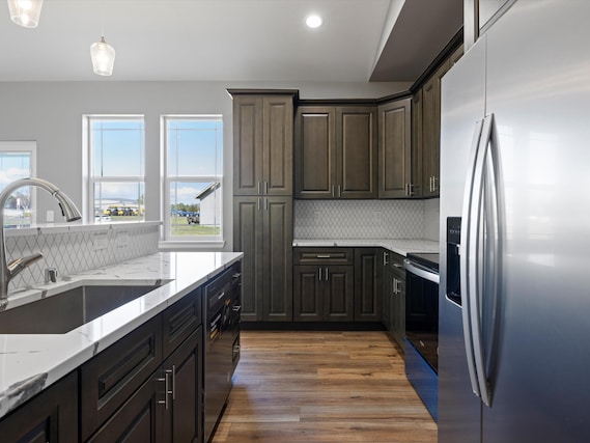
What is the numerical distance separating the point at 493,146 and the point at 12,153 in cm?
553

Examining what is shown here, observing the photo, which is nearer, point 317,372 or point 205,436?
point 205,436

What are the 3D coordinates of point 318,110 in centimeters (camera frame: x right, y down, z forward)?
(27, -124, 421)

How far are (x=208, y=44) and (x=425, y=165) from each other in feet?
8.61

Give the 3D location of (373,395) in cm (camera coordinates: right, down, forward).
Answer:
(53, 118, 255)

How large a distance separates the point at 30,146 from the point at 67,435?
503 centimetres

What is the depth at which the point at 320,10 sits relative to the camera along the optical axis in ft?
12.0

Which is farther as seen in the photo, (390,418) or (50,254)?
(390,418)

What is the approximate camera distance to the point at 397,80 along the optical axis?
4.48 meters

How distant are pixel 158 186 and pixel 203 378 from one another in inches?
130

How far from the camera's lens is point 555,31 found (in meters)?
0.85

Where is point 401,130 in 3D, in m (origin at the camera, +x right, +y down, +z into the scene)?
(1.12, -0.96, 3.94)

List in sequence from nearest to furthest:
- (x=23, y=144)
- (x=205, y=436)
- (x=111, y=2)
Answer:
(x=205, y=436), (x=111, y=2), (x=23, y=144)

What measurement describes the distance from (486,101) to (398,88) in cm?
361

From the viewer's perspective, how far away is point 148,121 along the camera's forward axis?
4626mm

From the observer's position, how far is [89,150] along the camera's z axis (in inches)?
187

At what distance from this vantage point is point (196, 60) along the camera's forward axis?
431cm

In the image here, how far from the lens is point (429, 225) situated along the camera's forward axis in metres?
4.31

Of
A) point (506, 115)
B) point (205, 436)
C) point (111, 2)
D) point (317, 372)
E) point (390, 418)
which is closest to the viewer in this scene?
point (506, 115)

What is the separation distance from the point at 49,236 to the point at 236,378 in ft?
5.74

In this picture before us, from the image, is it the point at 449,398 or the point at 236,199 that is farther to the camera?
the point at 236,199

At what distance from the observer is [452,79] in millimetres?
1483

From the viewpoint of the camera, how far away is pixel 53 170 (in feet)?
15.3
